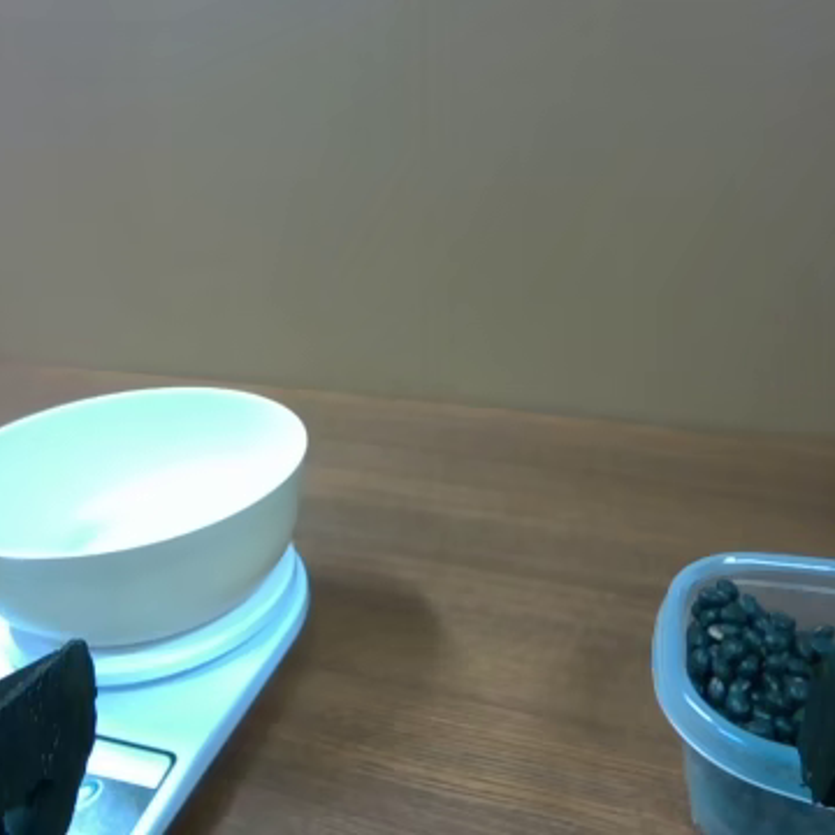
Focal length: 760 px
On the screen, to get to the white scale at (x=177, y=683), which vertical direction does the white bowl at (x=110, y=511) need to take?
Down
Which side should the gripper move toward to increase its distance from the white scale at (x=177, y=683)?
Right
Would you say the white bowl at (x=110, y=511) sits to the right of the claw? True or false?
False
